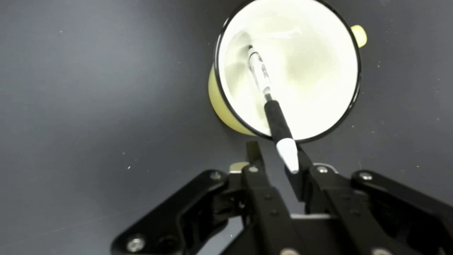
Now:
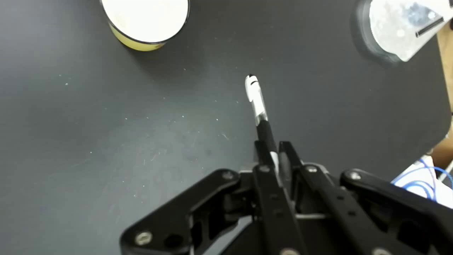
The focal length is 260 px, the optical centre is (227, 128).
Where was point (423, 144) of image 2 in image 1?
out of view
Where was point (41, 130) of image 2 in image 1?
[75, 232]
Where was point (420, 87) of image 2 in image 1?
out of view
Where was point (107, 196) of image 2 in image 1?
out of view
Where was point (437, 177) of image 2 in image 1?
out of view
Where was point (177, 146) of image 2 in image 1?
out of view
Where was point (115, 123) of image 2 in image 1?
hidden
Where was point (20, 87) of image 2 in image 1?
[66, 164]
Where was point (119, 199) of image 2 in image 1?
out of view
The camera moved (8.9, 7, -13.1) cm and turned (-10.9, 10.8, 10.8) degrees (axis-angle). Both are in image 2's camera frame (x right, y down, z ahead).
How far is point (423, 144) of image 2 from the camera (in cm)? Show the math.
In image 1: out of view, so can't triangulate
Estimated depth: about 63.1 cm
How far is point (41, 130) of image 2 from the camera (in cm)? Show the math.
In image 1: (75, 232)
Lens distortion: small
With the camera's turn undone = (75, 232) rotated by (10.9, -10.8, -10.8) degrees = (35, 220)
Shift in y = 220 - 130 = 90 px
Pixels from centre = 220 - 128 = 92 px
Depth = (focal length * move down - pixels from centre * move ahead) / shift = (260 * 7 - 92 * (-13.1)) / 90 = (1820 - (-1205.2)) / 90 = 3025.2 / 90 = 33.6 cm
